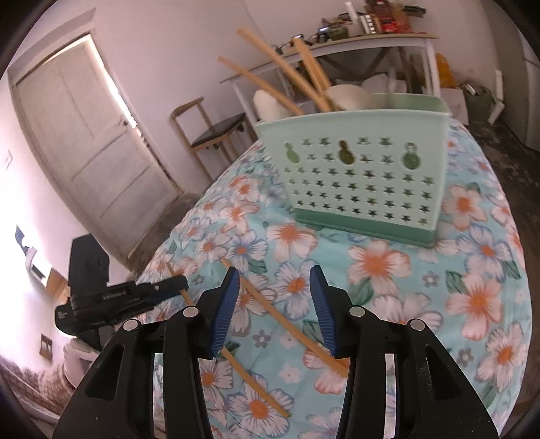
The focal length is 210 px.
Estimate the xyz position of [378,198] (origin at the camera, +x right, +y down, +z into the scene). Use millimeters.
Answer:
(100, -23, 185)

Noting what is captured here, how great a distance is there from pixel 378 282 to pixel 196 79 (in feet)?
6.330

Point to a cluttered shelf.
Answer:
(371, 30)

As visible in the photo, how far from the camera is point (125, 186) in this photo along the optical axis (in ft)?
4.498

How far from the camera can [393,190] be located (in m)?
0.168

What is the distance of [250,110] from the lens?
1.228m

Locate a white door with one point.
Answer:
(88, 135)

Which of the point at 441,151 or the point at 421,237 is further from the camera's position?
the point at 421,237

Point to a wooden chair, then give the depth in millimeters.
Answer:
[215, 132], 1352 millimeters

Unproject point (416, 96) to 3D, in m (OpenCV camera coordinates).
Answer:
(0.131, -0.117, 0.134)

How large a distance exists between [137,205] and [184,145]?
2.140 ft

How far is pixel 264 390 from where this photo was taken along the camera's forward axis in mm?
141

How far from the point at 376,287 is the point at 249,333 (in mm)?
132

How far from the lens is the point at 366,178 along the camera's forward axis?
0.583 feet

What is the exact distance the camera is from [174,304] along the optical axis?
25.1 cm

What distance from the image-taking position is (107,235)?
1.257 meters

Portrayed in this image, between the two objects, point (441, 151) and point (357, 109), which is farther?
point (357, 109)

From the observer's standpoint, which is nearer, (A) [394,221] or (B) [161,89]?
(A) [394,221]

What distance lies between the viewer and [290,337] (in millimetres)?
172

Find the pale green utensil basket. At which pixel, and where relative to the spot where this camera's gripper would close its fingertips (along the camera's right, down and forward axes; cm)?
[364, 175], offset (8.1, -8.0, 4.8)

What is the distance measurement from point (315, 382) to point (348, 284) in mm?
99
